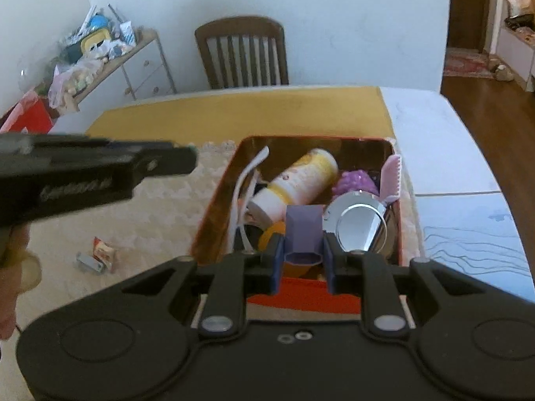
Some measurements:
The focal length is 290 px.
<question>Along whichever side is longest, how long is the purple block near (303, 223), in inches?</question>
<answer>1.2 inches</answer>
<question>Give me the depth of the purple block near (303, 223). Answer in inches.</question>
<answer>5.5 inches</answer>
<question>How much jaw opening does the purple block near (303, 223) require, in inches?</question>
<answer>0.7 inches</answer>
